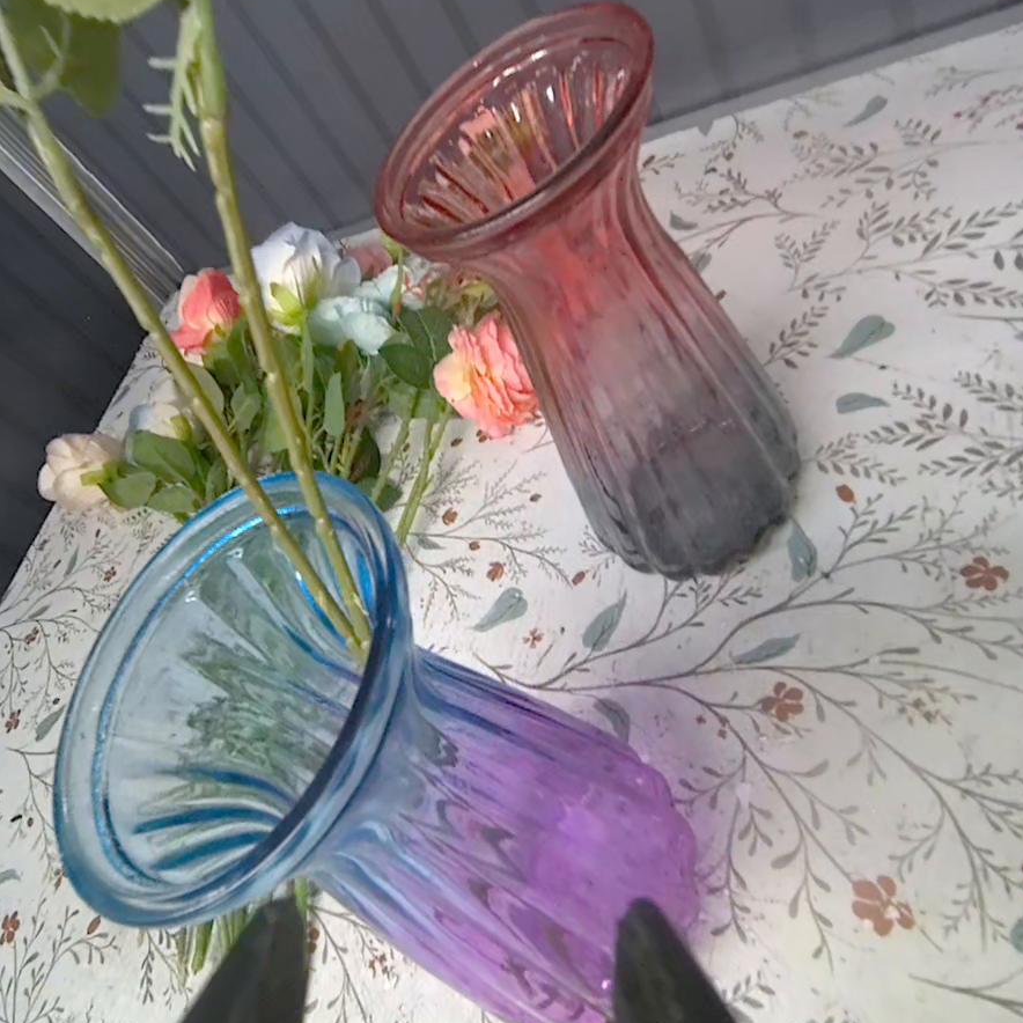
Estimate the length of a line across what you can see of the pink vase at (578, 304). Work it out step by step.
Actual span ≈ 21.9 cm
Edges: (486, 47), (676, 577)
Span in the image = sqrt((676 - 486)^2 + (577 - 47)^2) = 563 px
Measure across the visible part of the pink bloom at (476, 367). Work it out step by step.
Actual span ≈ 6.5 cm
Edges: (461, 329), (503, 435)
Span in the image = sqrt((503 - 461)^2 + (435 - 329)^2) = 114 px
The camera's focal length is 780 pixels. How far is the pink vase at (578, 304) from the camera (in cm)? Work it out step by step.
Depth = focal length * actual span / span in the image = 780 * 21.9 / 563 = 30.3 cm
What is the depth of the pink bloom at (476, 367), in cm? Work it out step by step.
Depth = focal length * actual span / span in the image = 780 * 6.5 / 114 = 44.5 cm
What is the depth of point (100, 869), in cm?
16.6
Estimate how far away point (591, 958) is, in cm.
24.3
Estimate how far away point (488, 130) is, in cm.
28.1
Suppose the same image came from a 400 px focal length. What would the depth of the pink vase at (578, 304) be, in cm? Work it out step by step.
Depth = focal length * actual span / span in the image = 400 * 21.9 / 563 = 15.6 cm
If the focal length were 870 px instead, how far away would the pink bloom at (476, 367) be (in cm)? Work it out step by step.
Depth = focal length * actual span / span in the image = 870 * 6.5 / 114 = 49.6 cm
